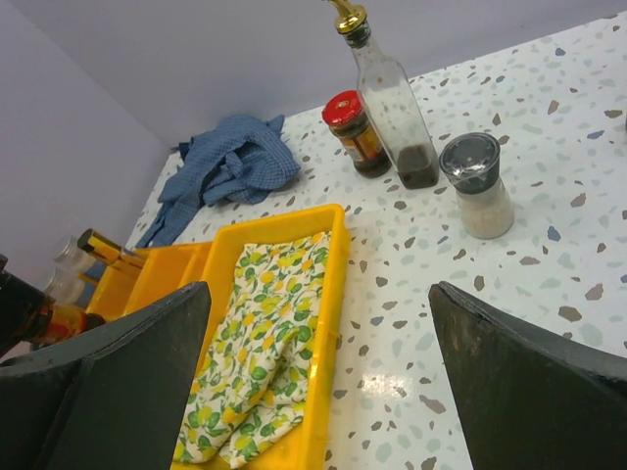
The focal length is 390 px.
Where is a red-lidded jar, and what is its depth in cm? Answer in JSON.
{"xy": [345, 117], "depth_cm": 54.4}
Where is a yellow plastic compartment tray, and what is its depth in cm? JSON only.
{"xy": [162, 259], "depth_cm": 70.9}
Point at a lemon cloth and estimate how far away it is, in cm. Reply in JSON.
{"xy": [249, 391], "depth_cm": 48.2}
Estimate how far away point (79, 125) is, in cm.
89.9
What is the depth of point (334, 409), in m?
0.472
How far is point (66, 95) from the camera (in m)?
0.879
